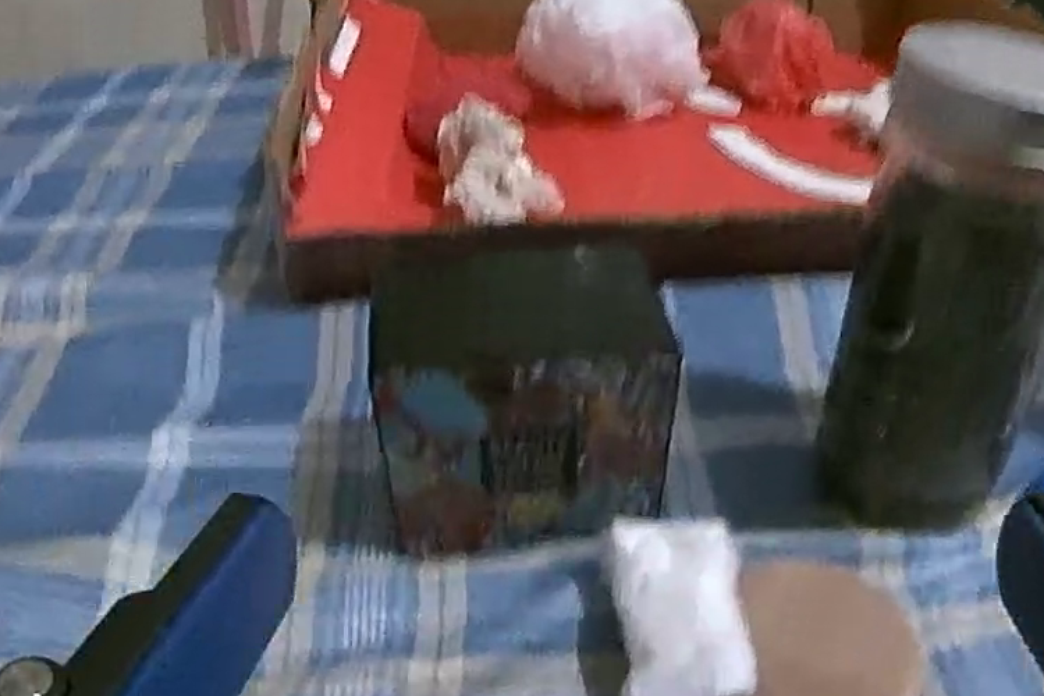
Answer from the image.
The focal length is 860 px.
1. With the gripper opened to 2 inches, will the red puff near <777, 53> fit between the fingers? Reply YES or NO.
NO
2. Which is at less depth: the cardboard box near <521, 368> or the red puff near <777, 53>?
the cardboard box
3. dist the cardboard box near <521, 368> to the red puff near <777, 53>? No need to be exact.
about 12 inches
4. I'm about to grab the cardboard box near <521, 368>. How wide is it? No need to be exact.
about 3 inches
